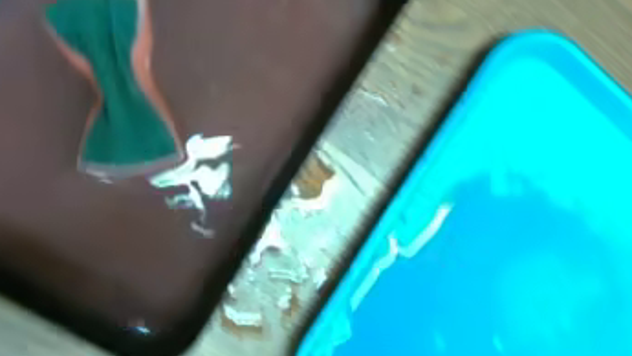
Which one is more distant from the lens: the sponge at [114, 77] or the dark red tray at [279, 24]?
The dark red tray.
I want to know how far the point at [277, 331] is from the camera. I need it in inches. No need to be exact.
14 in.
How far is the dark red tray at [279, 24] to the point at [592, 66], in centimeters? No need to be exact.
21 cm.
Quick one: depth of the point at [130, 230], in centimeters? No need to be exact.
33 cm.
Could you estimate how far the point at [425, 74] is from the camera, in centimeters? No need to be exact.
38 cm.
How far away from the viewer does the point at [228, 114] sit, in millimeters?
342 mm.
